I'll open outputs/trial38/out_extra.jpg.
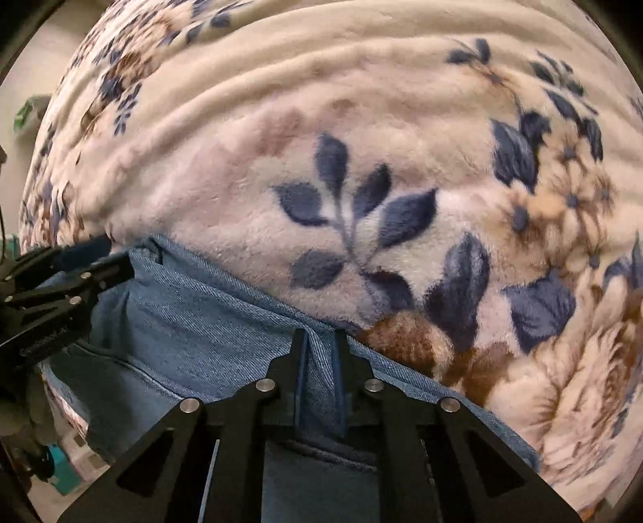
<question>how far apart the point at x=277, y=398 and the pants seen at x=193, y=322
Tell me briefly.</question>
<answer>About 6.9 cm, straight-line.</answer>
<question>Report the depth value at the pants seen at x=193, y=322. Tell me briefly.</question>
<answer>About 11.4 cm from the camera.</answer>
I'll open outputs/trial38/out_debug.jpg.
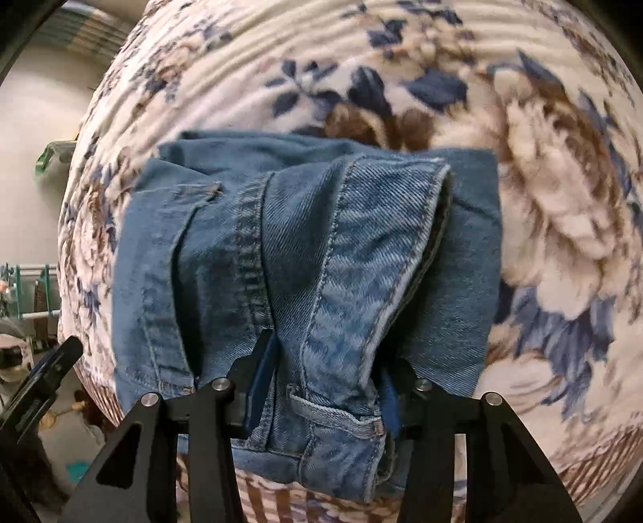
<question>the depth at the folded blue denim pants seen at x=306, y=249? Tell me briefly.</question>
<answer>About 9.6 cm from the camera.</answer>
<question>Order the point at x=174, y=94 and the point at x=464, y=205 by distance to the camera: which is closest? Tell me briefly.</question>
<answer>It looks like the point at x=464, y=205 is nearer.</answer>
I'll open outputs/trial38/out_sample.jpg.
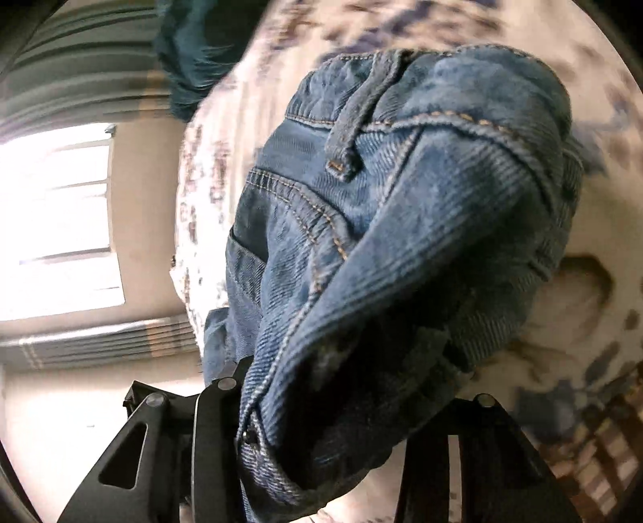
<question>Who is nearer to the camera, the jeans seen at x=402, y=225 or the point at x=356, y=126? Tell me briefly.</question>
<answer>Closer: the jeans seen at x=402, y=225</answer>
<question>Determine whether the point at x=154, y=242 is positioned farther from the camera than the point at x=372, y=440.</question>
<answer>Yes</answer>
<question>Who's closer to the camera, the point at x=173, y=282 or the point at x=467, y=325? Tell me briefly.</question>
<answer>Closer: the point at x=467, y=325</answer>
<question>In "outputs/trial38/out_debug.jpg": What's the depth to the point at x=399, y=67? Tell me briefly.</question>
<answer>Its depth is about 12.7 cm.</answer>
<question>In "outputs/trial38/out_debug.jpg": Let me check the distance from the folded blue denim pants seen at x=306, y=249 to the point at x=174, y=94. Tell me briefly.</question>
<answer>They're about 26.7 cm apart.</answer>
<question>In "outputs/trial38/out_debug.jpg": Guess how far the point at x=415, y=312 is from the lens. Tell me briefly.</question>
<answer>It's about 10.0 cm away.</answer>
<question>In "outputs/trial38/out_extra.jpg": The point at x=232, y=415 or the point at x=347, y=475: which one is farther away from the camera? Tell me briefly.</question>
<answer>My answer is the point at x=347, y=475.</answer>
